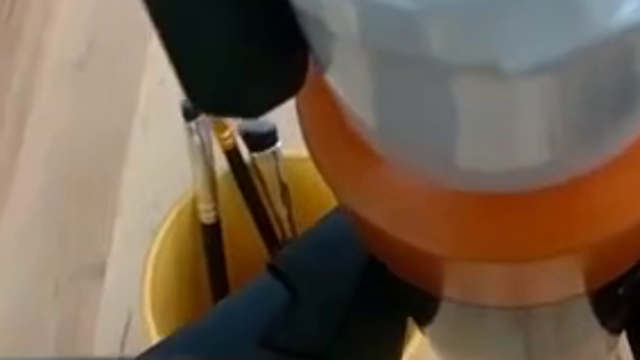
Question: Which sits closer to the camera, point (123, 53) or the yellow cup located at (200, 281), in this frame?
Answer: yellow cup located at (200, 281)

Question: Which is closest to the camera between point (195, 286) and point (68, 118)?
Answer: point (195, 286)

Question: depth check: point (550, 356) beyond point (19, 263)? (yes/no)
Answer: No

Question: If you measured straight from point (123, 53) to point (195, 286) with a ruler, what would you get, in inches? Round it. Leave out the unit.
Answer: 6

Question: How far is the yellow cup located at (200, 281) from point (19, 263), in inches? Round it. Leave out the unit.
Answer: 5

